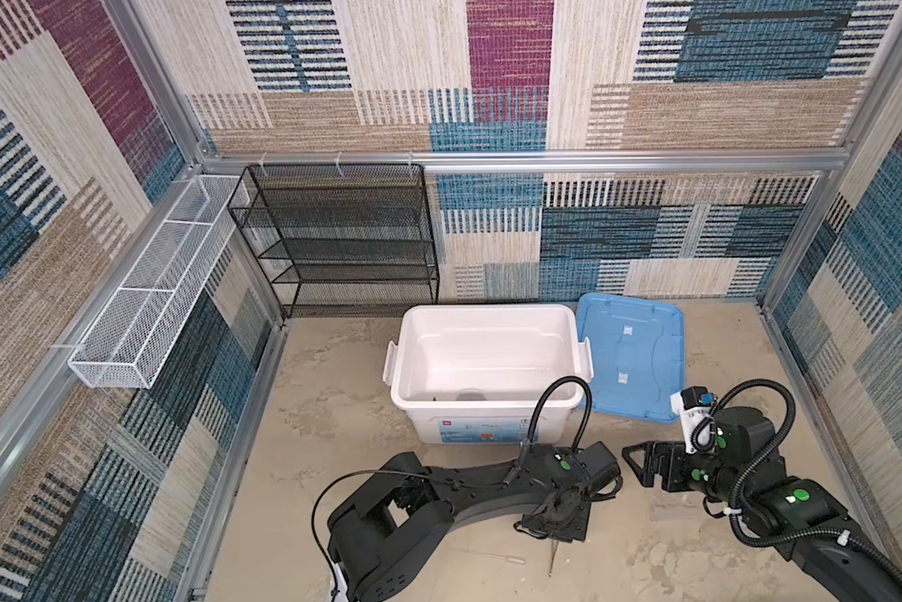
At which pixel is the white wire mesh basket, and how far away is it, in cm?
(130, 344), 71.5 cm
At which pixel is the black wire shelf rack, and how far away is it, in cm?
(324, 237), 112.2 cm
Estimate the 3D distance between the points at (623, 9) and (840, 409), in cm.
84.6
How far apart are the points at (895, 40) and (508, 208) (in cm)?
70.6
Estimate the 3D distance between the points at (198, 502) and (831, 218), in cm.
135.0
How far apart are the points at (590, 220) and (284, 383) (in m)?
0.75
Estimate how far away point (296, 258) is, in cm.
113.1
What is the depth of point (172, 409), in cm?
87.2
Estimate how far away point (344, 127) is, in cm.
93.1
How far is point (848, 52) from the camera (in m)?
0.86
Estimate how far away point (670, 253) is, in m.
1.19
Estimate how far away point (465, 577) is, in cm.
84.1
